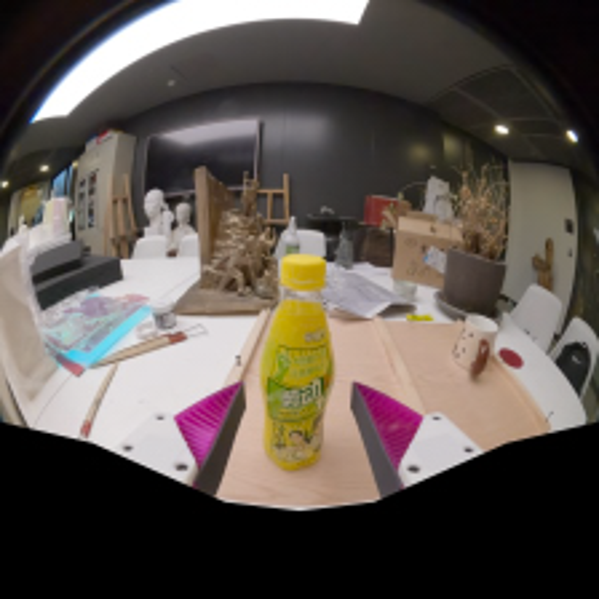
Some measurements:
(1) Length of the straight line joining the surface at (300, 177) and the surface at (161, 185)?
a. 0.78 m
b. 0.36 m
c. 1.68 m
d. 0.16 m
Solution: c. 1.68 m
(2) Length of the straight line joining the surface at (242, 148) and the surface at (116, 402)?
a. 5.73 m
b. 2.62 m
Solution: b. 2.62 m
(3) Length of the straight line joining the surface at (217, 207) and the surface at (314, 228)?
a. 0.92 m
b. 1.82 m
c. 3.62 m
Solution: b. 1.82 m
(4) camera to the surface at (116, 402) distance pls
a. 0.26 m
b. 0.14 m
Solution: a. 0.26 m
